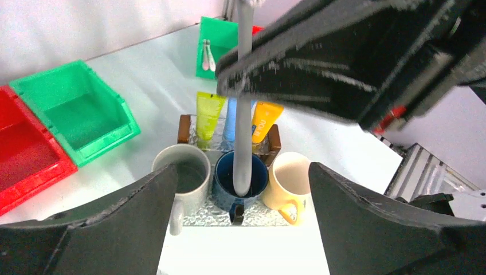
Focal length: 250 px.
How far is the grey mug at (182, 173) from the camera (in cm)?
41.2
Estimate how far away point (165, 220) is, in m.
0.13
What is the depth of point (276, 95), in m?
0.14
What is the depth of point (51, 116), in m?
0.48
